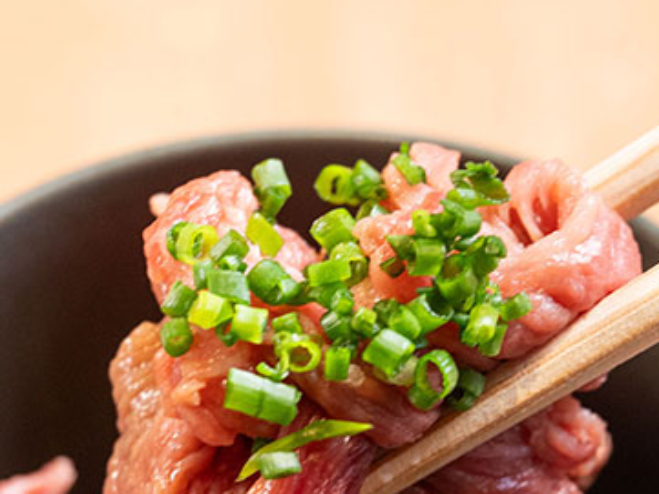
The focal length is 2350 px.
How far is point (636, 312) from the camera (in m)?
0.227
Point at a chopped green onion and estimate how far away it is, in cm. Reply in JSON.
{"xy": [303, 440], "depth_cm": 23.0}
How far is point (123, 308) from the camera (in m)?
0.295
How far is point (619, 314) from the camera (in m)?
0.228
